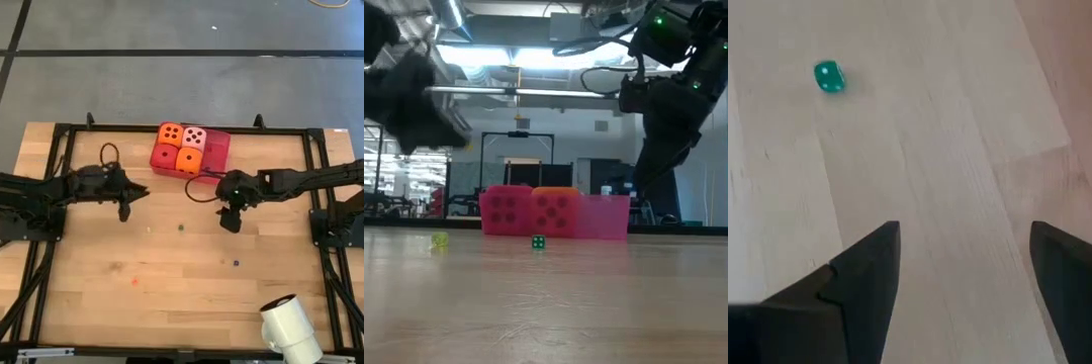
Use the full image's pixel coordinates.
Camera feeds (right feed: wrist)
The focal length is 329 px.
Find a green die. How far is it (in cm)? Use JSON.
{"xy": [828, 77], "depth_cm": 19.2}
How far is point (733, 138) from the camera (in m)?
0.20
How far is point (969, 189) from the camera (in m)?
0.18
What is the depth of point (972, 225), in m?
0.18
